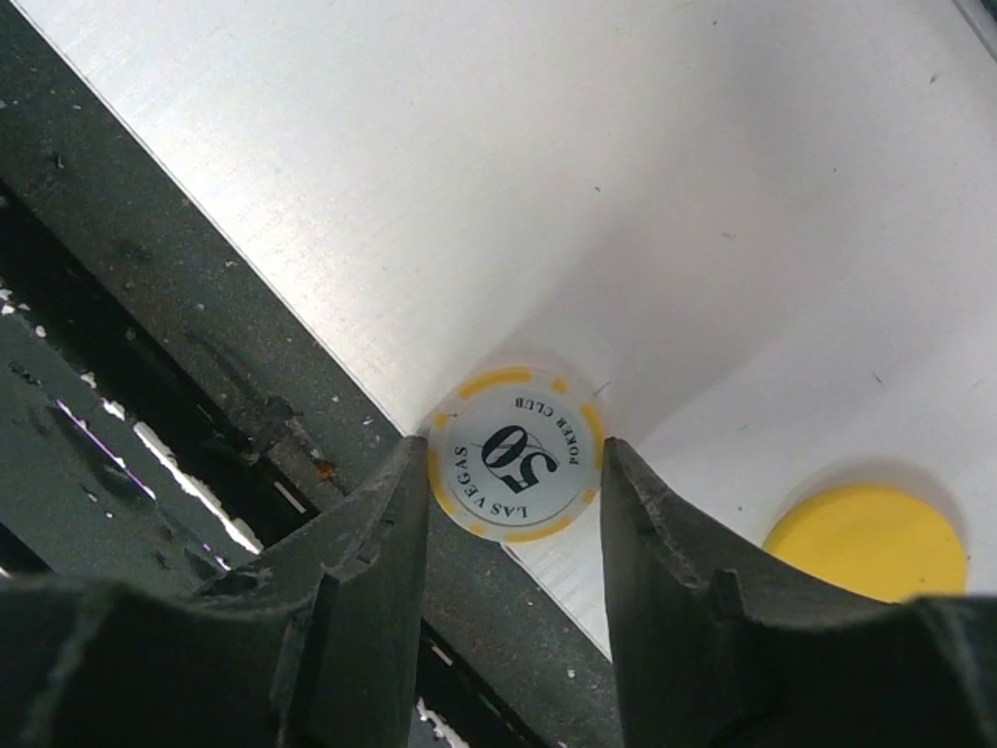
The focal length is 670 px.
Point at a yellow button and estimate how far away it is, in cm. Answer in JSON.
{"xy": [863, 538], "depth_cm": 15.5}
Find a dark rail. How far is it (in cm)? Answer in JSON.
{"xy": [94, 310], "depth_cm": 14.9}
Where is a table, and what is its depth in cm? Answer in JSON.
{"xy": [795, 187], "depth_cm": 14.2}
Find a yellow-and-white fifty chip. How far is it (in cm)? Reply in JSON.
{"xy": [510, 468], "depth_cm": 14.8}
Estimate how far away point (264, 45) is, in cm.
13.2
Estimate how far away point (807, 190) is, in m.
0.142
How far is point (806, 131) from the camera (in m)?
0.140
